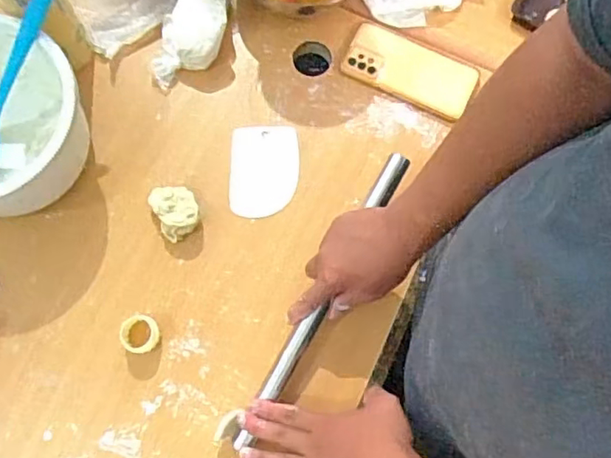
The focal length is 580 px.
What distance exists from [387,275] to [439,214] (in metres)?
0.09

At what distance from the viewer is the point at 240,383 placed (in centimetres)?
63.6

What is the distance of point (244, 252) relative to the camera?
26.61 inches

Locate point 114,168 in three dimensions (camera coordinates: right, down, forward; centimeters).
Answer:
(-23.0, -7.2, 69.9)

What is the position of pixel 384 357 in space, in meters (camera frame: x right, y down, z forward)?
(0.088, 0.143, 0.648)

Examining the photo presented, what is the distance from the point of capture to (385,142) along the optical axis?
71.1cm

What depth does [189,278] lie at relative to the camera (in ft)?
2.18

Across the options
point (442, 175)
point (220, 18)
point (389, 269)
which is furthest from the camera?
point (220, 18)

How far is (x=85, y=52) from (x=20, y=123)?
0.12 metres

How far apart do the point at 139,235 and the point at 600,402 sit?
21.50 inches

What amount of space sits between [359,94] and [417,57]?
88 millimetres

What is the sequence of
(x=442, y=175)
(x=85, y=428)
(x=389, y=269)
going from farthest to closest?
(x=85, y=428) > (x=389, y=269) > (x=442, y=175)

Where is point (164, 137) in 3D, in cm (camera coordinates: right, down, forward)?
(-17.3, -11.3, 71.6)

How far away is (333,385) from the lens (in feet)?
2.10

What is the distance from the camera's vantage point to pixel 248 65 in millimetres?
726

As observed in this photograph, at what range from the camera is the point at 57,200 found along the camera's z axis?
0.69 metres

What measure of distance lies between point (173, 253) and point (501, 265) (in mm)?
421

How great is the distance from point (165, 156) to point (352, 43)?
0.27 meters

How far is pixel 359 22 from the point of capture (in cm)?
73.6

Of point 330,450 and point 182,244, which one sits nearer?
point 330,450

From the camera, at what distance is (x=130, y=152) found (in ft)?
2.32

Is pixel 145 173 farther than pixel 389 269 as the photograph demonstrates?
Yes

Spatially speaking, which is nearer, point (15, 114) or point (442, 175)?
point (442, 175)
